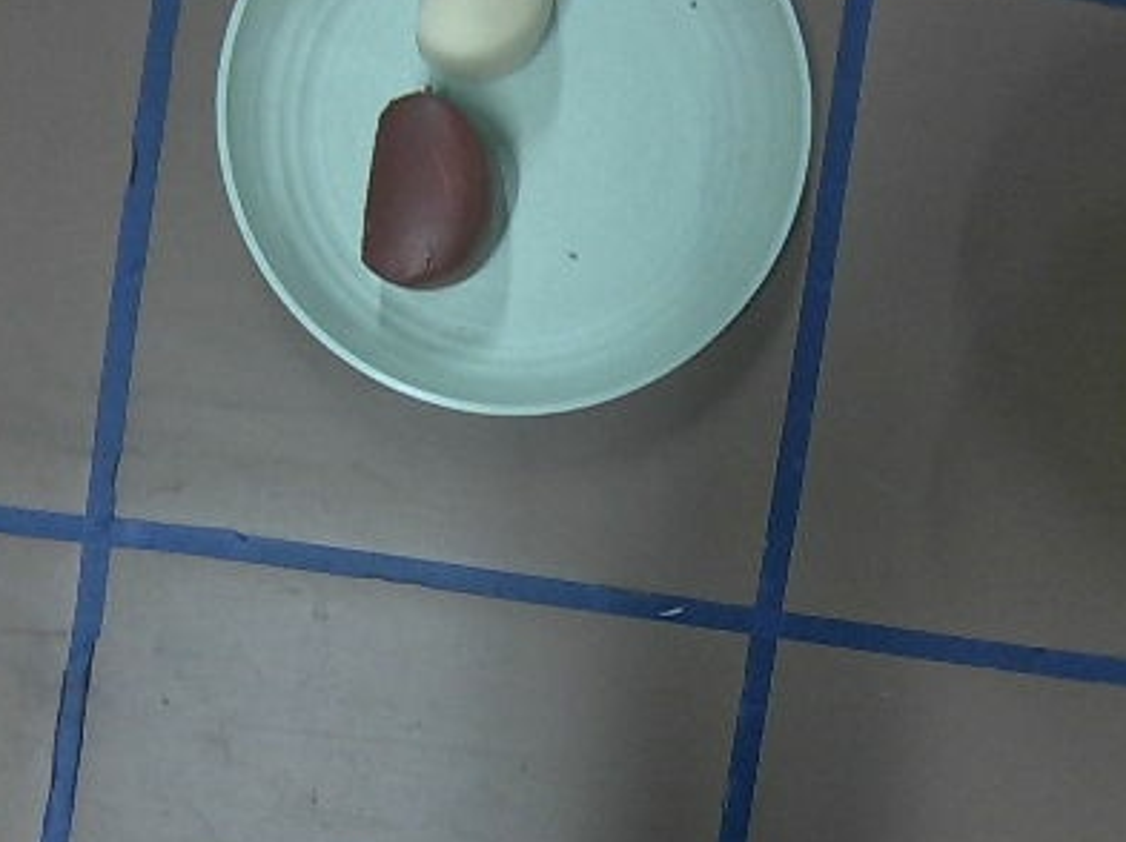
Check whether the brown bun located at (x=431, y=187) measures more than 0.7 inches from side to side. yes
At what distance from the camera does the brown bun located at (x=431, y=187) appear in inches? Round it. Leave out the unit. 17
